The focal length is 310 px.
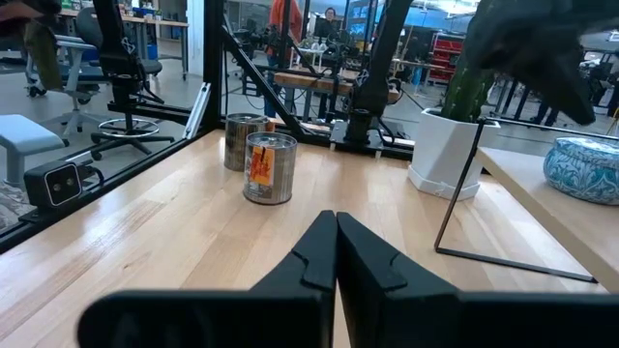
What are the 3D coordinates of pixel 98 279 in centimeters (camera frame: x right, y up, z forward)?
(-20.1, -10.2, 29.7)

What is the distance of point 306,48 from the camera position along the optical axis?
228.9 centimetres

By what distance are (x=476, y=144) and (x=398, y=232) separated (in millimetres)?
165

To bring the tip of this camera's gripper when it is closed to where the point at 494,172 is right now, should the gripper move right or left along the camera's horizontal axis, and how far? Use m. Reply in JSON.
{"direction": "right", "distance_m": 0.159}

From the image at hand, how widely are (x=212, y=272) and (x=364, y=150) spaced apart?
1.625ft

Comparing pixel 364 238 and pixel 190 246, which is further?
pixel 190 246

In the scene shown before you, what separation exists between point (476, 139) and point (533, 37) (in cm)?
12.4

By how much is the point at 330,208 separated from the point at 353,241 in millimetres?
404

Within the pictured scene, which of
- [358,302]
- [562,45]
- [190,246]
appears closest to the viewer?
[358,302]

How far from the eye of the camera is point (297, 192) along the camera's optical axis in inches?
20.41

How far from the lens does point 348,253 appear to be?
0.082 m

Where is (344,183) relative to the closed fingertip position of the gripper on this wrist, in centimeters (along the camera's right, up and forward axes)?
(5.6, 0.0, 47.0)

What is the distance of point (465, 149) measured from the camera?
20.61 inches

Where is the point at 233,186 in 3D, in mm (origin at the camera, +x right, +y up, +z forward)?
(-122, -21, 512)

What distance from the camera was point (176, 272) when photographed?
1.045ft

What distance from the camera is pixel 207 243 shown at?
369 mm

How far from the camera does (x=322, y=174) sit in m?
0.599

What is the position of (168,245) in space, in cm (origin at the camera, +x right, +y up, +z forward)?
(-16.0, -8.2, 35.7)

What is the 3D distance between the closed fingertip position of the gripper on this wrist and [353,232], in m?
0.022

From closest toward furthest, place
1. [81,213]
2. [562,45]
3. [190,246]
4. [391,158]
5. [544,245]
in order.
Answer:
[562,45], [190,246], [81,213], [544,245], [391,158]

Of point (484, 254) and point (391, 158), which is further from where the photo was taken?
point (391, 158)

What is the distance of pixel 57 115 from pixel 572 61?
3424mm

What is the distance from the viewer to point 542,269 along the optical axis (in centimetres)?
40.2

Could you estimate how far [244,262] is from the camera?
34.5 cm

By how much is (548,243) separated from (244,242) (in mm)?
450

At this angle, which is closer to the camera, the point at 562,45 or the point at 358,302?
the point at 358,302

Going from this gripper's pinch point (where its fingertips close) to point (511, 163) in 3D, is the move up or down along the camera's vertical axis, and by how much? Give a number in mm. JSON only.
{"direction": "up", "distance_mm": 27}
